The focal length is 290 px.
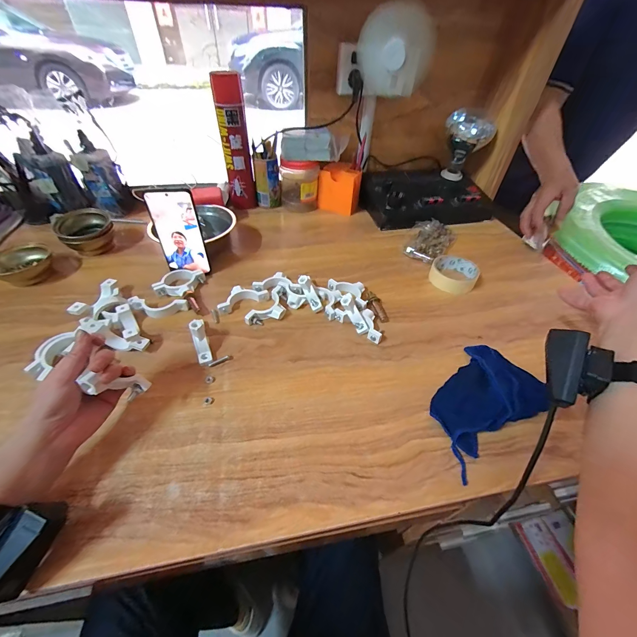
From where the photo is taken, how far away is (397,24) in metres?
0.484

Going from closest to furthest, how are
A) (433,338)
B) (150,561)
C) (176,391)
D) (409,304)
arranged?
(150,561), (176,391), (433,338), (409,304)

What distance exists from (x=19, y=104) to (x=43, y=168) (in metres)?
0.114

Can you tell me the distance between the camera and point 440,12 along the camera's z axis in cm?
67.8

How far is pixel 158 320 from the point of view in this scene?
48.3 cm

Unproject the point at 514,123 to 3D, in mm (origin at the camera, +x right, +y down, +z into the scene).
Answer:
(452, -450, 667)

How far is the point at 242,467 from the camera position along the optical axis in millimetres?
328

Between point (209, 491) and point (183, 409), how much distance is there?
110mm

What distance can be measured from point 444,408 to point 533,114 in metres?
0.741

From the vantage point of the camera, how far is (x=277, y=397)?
0.390m

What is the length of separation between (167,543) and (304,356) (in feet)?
0.854

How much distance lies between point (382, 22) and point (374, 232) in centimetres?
36.0

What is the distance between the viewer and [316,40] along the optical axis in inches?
24.33

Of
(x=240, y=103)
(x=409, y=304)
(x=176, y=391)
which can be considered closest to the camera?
(x=176, y=391)

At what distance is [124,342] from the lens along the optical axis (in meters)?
0.422

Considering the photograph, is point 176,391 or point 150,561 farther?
point 176,391

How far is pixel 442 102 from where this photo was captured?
745mm

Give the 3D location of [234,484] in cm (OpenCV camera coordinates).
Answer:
(-9.2, 18.2, 31.6)

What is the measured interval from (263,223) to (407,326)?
1.509 ft

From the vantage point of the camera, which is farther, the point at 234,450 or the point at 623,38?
the point at 623,38

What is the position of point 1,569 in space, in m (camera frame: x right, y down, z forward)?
(-0.254, 0.200, 0.231)

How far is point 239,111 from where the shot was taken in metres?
0.628

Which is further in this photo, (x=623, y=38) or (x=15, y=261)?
(x=623, y=38)
